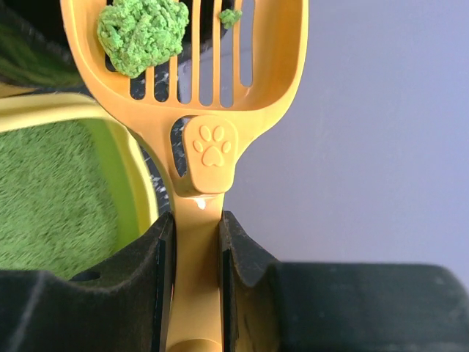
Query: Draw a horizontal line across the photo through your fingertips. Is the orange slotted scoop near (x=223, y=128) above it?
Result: Yes
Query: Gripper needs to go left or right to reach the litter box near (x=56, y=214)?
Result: Left
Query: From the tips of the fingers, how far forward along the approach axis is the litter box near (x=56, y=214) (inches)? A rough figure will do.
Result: 7 in
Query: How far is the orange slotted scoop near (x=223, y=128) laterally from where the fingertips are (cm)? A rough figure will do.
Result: Right 1 cm
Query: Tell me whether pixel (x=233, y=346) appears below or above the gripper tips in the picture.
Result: Below
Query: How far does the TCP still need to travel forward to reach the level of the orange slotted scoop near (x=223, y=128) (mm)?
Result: 6 mm
